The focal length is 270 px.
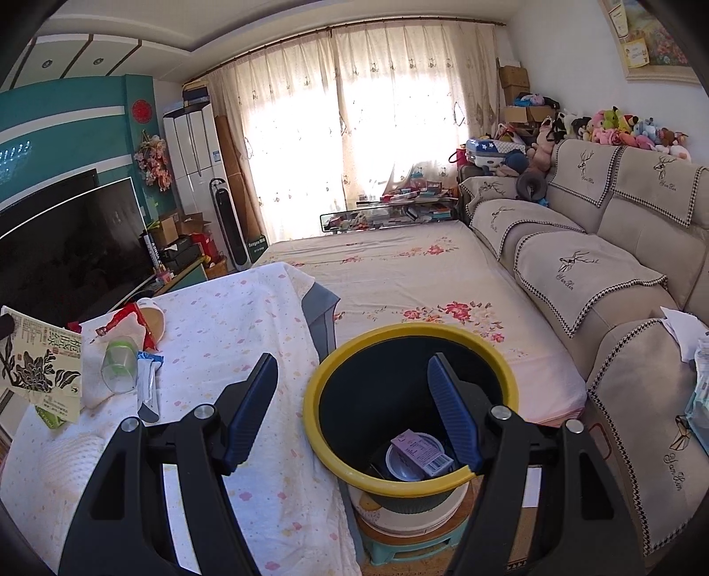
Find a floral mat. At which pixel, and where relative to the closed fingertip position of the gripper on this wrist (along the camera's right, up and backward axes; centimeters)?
(399,284), offset (24.8, 6.6, -131.6)

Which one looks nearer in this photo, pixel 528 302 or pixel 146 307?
pixel 146 307

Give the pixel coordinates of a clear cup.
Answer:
[119, 363]

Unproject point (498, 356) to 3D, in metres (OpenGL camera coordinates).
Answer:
(0.170, -0.077, -0.278)

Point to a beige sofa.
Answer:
(598, 275)

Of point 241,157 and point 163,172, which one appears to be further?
point 241,157

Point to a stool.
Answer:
[412,545]

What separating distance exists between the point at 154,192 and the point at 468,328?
2.677 m

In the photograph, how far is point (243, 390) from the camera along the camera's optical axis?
88 mm

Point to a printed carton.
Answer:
(40, 368)

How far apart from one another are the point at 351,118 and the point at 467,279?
1.961 meters

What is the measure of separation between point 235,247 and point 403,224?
1566 mm

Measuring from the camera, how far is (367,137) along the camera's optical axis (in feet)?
7.786

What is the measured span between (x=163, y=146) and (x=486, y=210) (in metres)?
2.746

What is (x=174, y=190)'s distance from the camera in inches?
83.99

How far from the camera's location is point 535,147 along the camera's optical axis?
1611 mm

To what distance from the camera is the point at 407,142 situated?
234.6cm

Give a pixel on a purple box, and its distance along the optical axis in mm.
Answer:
(421, 452), 335 mm

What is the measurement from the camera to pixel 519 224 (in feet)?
3.968

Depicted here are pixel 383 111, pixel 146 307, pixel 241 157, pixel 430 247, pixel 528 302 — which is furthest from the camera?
pixel 241 157

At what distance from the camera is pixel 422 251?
5.816ft

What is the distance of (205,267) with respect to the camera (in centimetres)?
214.2

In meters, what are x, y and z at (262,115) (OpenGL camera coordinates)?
(-0.928, 1.793, -2.275)
